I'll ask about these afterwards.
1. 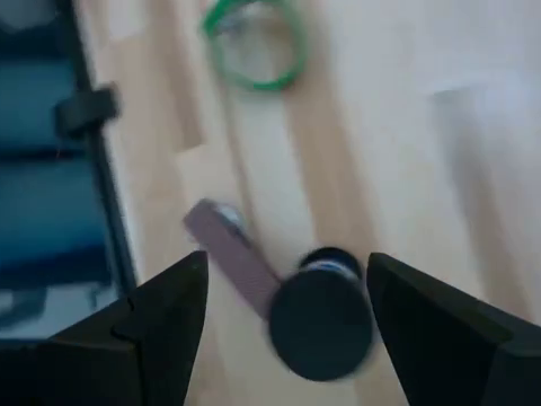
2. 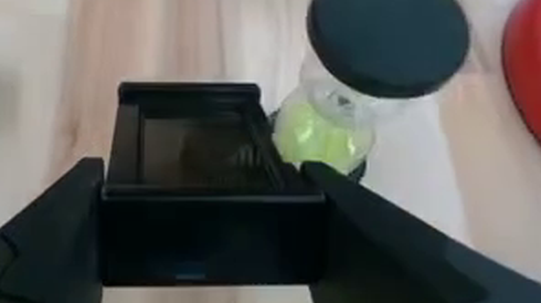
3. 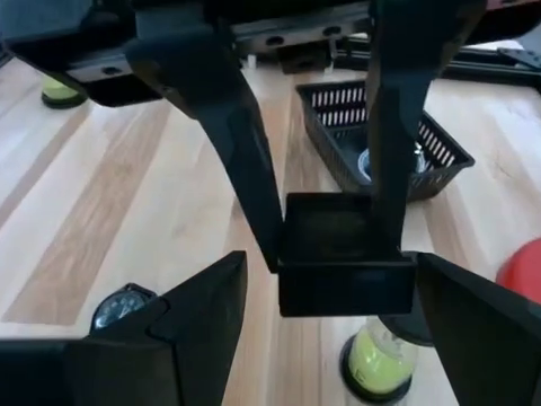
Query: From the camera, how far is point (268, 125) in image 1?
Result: 25.8 cm.
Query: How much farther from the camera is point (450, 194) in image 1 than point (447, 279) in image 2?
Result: 16.1 cm.
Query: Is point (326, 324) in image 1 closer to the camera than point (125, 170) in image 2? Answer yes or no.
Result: No.
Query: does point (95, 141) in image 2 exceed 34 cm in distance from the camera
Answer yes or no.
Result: No.
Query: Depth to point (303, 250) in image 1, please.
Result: 25.0 cm.
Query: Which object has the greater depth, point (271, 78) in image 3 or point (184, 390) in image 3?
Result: Point (271, 78) in image 3.
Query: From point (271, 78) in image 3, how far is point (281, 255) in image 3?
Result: 42.5 cm.
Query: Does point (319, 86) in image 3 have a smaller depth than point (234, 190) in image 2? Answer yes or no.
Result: No.
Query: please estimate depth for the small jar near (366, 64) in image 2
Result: 17.4 cm.
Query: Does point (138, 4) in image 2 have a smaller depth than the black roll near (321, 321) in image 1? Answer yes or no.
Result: No.
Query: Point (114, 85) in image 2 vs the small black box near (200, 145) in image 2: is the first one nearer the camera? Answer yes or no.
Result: No.
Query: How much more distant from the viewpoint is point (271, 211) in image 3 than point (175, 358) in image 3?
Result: 5.5 cm.
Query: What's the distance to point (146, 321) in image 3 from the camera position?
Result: 6.7 cm.
